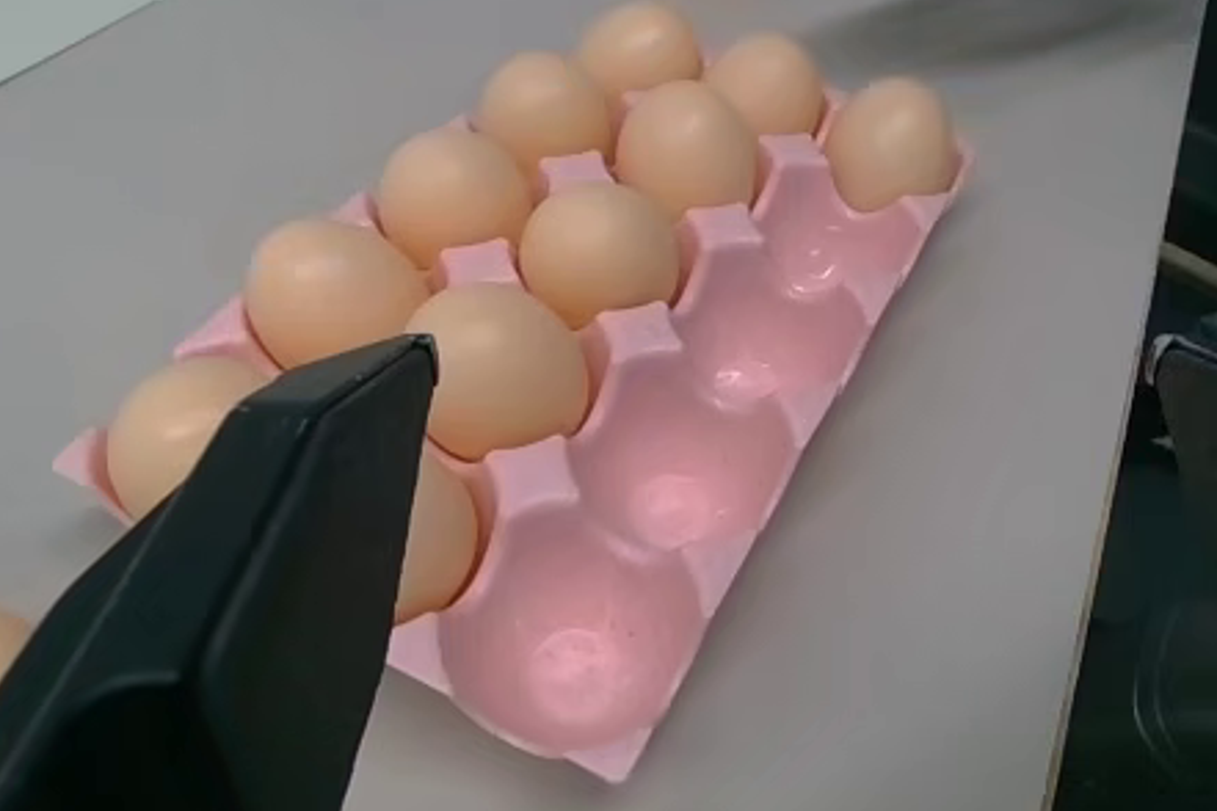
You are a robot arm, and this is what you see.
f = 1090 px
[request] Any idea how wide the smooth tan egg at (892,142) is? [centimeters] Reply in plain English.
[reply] 3.7 cm or so.
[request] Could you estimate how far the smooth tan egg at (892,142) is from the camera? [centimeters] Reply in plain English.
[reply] The camera is 30.8 cm from the smooth tan egg at (892,142).
